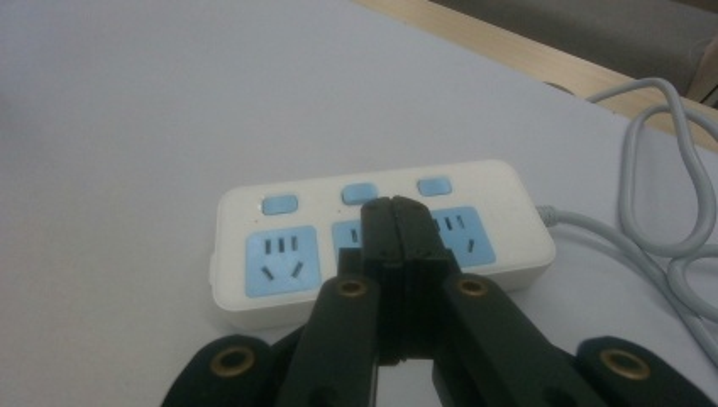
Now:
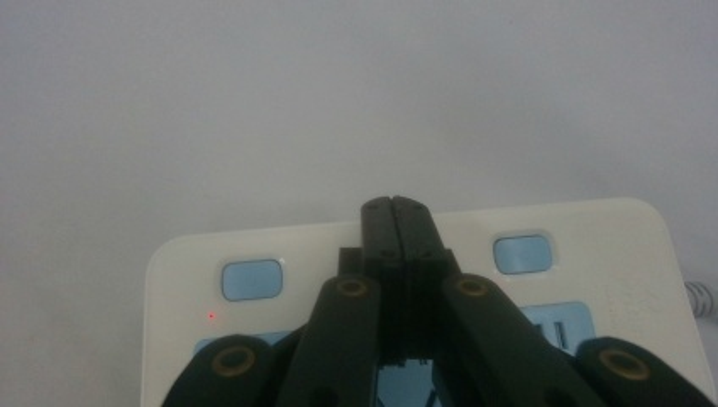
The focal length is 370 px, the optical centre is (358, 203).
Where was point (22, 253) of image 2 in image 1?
[127, 226]
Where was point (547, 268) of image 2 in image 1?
[450, 192]
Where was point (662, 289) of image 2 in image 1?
[517, 199]
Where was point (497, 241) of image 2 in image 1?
[419, 182]
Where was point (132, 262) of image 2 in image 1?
[197, 227]
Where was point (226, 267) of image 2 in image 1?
[264, 199]
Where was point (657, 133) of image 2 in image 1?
[522, 148]
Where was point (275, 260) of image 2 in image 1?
[294, 195]
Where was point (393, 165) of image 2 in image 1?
[362, 171]
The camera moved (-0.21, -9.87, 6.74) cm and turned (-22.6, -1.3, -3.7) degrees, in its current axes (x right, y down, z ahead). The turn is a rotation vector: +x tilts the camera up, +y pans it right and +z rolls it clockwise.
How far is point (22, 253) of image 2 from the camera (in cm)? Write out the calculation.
Match in image 1: (127, 226)
Lens distortion: small
Without the rotation = (127, 226) rotated by (22.6, 1.3, 3.7) degrees = (128, 60)
Disparity in y = 60 - 253 = -193 px
Pixels from centre = 60 - 203 = -143 px
Depth = (focal length · move down - pixels from centre · move ahead) / disparity = (370 · (-9.87) - (-143) · 6.74) / (-193) = (-3651.9 - (-963.82)) / (-193) = -2688.08 / (-193) = 13.9 cm
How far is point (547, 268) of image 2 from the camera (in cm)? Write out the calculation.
Match in image 1: (450, 192)
Lens distortion: small
Without the rotation = (450, 192) rotated by (22.6, 1.3, 3.7) degrees = (474, 43)
Disparity in y = 43 - 268 = -225 px
Pixels from centre = 43 - 203 = -160 px
Depth = (focal length · move down - pixels from centre · move ahead) / disparity = (370 · (-9.87) - (-160) · 6.74) / (-225) = (-3651.9 - (-1078.4)) / (-225) = -2573.5 / (-225) = 11.4 cm
